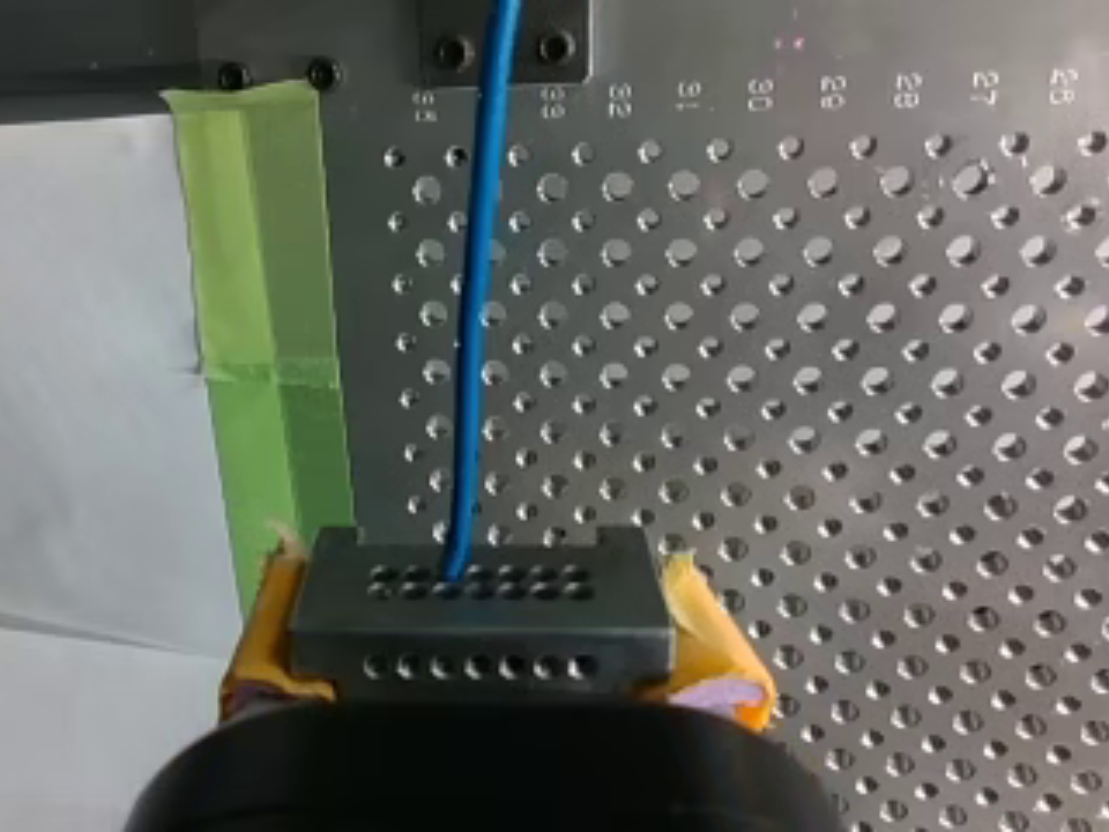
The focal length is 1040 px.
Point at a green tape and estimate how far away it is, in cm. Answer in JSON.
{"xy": [251, 147], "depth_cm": 33.9}
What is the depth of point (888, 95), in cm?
29.5
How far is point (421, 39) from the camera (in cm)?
31.4
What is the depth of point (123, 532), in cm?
40.6
